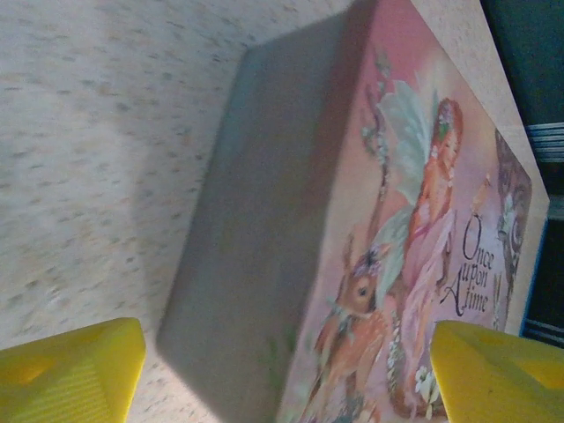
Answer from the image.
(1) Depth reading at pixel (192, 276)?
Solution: 15.9 centimetres
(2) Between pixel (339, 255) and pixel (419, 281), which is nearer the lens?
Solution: pixel (339, 255)
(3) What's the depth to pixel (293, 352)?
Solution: 10.6 centimetres
